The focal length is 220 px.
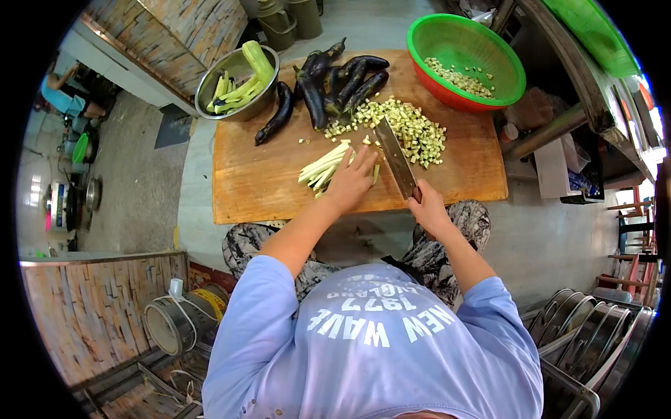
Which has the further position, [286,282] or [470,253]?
[470,253]

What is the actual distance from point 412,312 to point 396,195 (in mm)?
318

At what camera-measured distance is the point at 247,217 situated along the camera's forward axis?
54.2cm

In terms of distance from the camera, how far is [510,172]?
705mm

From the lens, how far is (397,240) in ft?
2.837

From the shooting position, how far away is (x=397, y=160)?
1.538ft

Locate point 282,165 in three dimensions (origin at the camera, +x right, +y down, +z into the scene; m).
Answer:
(-0.162, -0.118, 0.540)

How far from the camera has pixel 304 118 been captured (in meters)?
0.556

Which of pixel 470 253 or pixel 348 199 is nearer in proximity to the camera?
pixel 470 253

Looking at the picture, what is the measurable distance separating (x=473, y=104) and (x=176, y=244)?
1.437 meters

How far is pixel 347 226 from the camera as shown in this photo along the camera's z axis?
2.855ft

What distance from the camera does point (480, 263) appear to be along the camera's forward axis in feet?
1.041

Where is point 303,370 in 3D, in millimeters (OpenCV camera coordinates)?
(-39, 154, 162)

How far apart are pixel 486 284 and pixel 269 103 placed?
71.2 centimetres

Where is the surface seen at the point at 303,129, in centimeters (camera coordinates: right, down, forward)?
(-11.0, -22.4, 55.2)

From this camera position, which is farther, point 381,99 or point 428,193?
point 381,99

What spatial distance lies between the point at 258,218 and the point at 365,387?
19.07 inches

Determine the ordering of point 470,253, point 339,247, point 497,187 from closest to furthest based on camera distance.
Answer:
point 470,253 → point 497,187 → point 339,247

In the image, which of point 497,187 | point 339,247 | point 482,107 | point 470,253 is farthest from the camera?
point 339,247

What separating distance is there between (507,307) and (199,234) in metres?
1.216

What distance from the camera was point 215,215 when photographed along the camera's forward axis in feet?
1.787

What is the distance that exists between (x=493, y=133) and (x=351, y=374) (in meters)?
0.690

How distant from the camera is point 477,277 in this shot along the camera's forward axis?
315 mm
